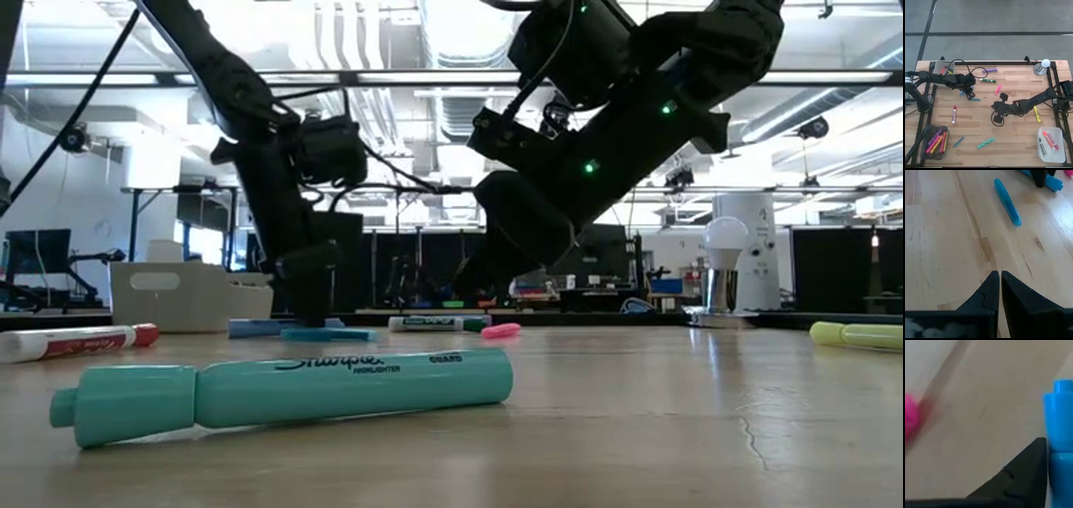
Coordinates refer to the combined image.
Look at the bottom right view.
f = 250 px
### Find how much deeper the point at x=937, y=449 is than the blue marker at x=1064, y=420 in this image. Use centimeters. A rough figure will do.
approximately 3cm

### What's the distance from my viewpoint to the point at x=994, y=505 (centimeters)? A rough figure will do.
approximately 4cm

### What's the camera depth reading for the point at x=991, y=410 (centimeters)? A rough figure will do.
approximately 11cm

### what is distance of the point at x=1055, y=367 to the camera
Use centimeters. A rough figure will do.
approximately 10cm

### From this vantage point, how far off is the point at x=959, y=423 (centimeters)? A rough figure will do.
approximately 12cm

### The point at x=967, y=421 is how far from the camera (centimeters)? A rough figure will do.
approximately 12cm

### Estimate how far from the lens the point at x=971, y=426 is. Use centimeters. A rough figure will do.
approximately 11cm

